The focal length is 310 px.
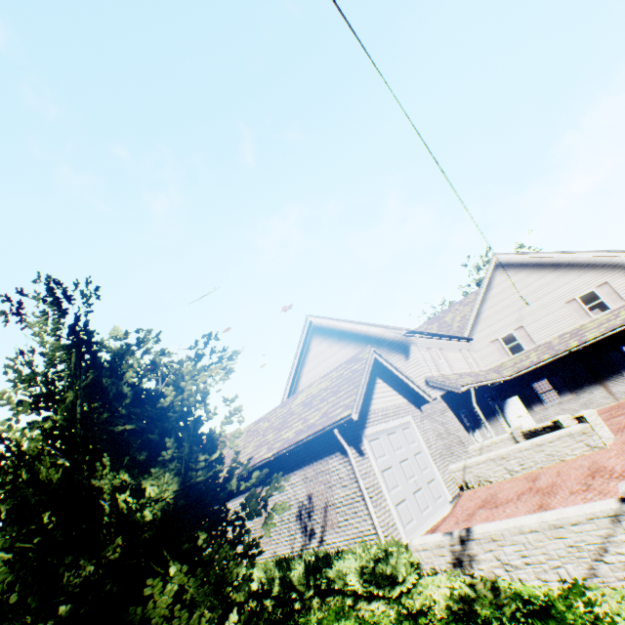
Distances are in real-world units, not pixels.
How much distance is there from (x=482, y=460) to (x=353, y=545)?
5635 mm

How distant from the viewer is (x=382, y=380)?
1231 cm

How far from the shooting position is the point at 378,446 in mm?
9984

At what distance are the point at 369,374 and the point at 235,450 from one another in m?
9.27

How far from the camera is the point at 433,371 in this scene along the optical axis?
15.8 metres

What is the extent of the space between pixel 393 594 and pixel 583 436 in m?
7.27

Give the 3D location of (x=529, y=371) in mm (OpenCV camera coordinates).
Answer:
(14439, 3926, 20766)

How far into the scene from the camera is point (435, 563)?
720cm

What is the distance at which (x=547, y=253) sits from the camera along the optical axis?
20.3m

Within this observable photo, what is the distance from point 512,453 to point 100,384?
40.1 ft

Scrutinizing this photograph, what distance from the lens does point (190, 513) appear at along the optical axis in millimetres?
3084

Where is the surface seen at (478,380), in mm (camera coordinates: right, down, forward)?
(8723, 3577, 16469)

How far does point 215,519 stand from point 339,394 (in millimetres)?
7665

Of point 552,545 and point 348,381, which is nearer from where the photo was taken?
point 552,545

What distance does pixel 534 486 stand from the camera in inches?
360

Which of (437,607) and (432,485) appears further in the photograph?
(432,485)

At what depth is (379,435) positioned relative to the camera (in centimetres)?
1035

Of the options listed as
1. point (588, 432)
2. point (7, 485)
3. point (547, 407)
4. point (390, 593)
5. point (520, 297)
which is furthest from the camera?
point (520, 297)

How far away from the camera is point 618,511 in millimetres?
5281

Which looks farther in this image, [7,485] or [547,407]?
[547,407]

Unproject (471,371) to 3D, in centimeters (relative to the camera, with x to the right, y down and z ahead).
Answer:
(1020, 380, 2008)

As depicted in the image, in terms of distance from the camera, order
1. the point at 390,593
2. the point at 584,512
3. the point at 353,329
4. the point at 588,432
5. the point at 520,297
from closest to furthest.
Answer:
the point at 584,512 → the point at 390,593 → the point at 588,432 → the point at 353,329 → the point at 520,297

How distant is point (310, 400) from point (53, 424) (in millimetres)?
9744
